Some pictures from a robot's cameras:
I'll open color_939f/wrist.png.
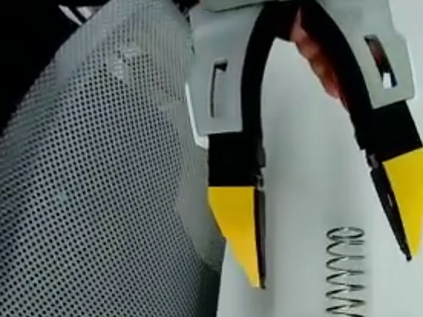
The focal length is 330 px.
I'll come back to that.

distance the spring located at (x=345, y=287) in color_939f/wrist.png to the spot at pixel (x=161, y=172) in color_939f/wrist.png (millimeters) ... 174
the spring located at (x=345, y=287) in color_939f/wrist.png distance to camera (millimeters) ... 215
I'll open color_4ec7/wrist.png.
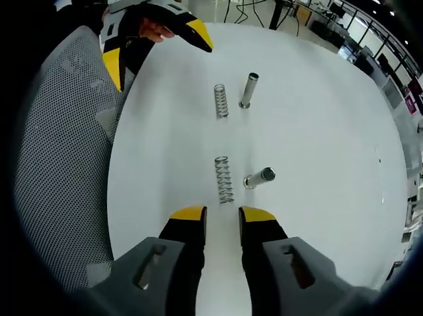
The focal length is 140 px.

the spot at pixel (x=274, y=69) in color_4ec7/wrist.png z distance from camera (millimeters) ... 247
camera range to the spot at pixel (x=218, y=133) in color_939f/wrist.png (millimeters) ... 140
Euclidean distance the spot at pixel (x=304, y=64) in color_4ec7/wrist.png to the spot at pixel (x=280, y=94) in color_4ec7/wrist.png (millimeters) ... 205
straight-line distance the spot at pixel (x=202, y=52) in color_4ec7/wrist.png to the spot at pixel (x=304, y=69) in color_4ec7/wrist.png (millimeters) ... 263
